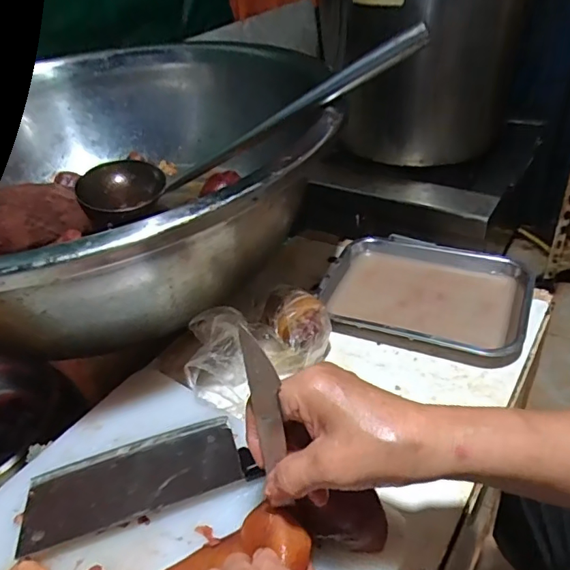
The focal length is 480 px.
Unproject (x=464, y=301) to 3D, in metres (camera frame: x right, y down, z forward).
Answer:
(0.220, 0.020, 0.594)

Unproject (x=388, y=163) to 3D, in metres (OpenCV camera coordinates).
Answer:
(0.295, -0.346, 1.384)

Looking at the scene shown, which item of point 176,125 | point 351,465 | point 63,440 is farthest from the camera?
point 176,125

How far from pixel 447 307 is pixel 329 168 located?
2.932 feet

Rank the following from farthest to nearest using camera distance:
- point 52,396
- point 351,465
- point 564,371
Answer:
point 564,371 > point 52,396 > point 351,465

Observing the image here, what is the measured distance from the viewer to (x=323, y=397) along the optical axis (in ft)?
0.919

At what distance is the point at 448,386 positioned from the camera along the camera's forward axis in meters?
0.498

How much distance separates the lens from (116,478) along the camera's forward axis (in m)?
0.429

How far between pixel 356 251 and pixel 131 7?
3.153 ft

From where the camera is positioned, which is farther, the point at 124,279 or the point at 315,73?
the point at 315,73

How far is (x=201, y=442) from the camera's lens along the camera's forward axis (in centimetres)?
44.4

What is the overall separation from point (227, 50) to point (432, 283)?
498 mm

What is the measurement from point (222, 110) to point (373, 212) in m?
0.608

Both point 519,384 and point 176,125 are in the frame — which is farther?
point 176,125

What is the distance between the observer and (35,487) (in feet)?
1.434

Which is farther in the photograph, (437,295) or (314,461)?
(437,295)

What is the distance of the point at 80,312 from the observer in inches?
16.96

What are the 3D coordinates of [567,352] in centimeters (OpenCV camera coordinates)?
(81.0, 19.3, 138.8)

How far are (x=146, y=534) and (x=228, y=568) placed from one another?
0.402ft

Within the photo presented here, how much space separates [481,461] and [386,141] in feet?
3.841

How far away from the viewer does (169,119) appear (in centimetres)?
87.3

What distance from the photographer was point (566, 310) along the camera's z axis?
1.534 metres

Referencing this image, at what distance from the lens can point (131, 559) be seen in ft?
1.243
